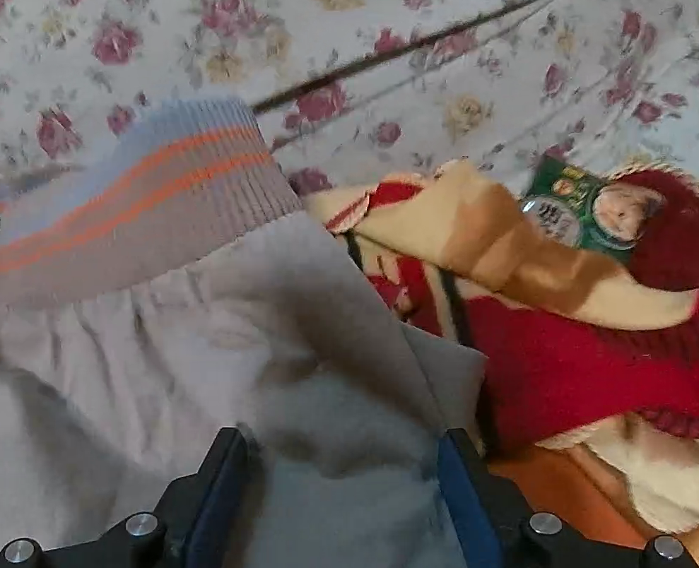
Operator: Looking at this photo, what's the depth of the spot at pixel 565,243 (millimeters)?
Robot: 188mm.
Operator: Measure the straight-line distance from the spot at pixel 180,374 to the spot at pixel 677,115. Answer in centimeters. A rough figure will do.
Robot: 31cm.
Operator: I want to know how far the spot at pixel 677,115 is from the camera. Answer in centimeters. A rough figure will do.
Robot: 20cm.
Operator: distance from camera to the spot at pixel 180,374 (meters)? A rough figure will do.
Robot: 0.12m.
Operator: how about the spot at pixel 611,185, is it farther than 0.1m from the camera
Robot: Yes.
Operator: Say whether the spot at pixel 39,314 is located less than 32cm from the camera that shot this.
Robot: Yes.
